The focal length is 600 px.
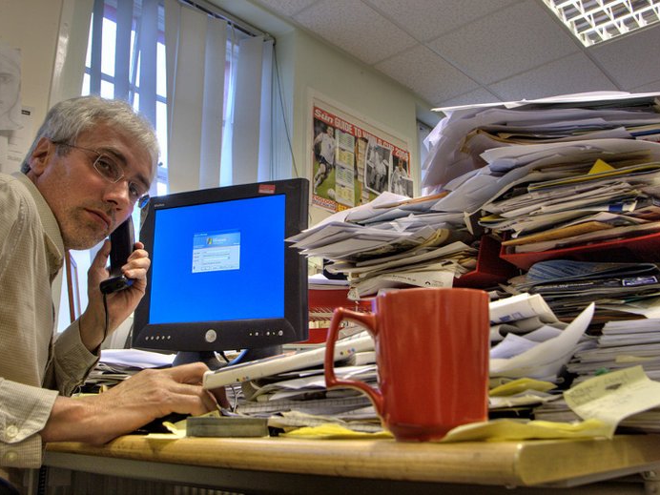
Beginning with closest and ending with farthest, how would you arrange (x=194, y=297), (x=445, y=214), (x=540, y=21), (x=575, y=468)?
(x=575, y=468)
(x=445, y=214)
(x=194, y=297)
(x=540, y=21)

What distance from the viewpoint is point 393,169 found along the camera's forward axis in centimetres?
337

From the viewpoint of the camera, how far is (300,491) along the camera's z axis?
993 millimetres

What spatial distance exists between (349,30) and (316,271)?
1.54 m

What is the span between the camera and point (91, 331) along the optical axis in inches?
48.0

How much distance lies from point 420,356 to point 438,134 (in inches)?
23.9

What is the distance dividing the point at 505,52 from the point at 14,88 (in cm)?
235

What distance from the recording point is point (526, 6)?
2777mm

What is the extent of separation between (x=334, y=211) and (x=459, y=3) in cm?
111

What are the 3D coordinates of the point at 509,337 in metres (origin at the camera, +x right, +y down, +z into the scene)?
(0.17, 0.08, 0.55)

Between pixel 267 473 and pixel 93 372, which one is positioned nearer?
pixel 267 473

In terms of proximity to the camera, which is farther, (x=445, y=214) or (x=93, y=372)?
(x=93, y=372)

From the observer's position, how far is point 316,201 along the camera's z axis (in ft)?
9.20

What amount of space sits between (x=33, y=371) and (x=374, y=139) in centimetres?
264

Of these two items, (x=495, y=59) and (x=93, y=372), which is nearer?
(x=93, y=372)

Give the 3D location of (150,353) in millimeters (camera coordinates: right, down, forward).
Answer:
(-407, 240, 1362)

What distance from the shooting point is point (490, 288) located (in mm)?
950

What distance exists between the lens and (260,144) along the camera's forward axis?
279 centimetres

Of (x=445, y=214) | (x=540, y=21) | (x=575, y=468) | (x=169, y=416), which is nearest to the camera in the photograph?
(x=575, y=468)

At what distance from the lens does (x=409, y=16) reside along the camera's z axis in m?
2.83

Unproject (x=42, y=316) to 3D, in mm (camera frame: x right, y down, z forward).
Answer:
(-449, 107, 941)

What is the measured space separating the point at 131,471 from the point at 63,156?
2.18ft

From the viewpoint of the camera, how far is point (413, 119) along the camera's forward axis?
3634 mm
